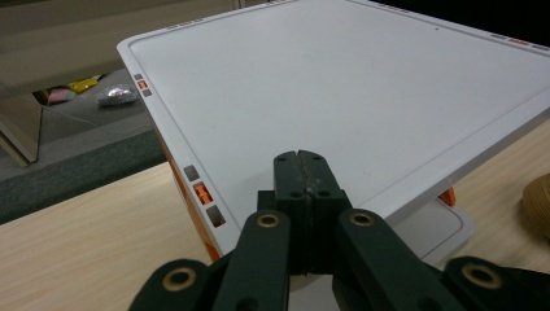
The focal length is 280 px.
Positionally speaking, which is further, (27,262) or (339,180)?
(27,262)

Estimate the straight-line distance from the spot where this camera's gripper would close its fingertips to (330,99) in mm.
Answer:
68

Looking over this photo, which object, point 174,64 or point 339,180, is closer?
point 339,180

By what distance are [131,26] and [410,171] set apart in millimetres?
1507

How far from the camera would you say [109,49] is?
1.299 m

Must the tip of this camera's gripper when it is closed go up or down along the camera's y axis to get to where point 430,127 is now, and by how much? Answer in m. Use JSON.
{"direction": "up", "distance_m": 0.020}

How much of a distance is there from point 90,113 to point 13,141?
0.461 metres

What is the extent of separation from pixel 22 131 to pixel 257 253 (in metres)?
1.875

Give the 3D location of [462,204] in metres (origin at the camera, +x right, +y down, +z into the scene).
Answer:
(0.207, 0.053, 0.307)

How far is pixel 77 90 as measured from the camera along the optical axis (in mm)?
1941

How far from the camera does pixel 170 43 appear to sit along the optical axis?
9.36 inches

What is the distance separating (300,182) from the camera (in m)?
0.084

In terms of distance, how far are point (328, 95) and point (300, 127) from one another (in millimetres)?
41

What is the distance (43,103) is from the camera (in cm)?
184.1

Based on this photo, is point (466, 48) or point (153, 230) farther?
point (153, 230)

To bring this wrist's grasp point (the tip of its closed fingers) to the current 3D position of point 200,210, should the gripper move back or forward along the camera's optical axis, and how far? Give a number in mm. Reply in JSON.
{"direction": "back", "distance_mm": 23}

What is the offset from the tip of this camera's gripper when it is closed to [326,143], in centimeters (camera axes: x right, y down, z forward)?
(1.3, -1.3, 0.8)

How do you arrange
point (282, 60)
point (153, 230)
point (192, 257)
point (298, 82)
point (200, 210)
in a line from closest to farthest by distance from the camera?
point (200, 210) → point (298, 82) → point (282, 60) → point (192, 257) → point (153, 230)

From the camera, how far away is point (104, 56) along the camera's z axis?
51.42 inches

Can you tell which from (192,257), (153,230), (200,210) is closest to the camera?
(200,210)

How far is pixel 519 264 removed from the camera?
10.08 inches

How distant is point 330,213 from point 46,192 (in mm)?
1568

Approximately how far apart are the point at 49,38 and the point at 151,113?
1.411 m

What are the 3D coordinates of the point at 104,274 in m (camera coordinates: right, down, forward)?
(-0.164, 0.115, 0.270)

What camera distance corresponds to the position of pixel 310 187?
81mm

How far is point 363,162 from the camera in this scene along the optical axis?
0.106 m

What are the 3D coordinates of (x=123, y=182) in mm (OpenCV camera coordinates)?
(-193, 34, 359)
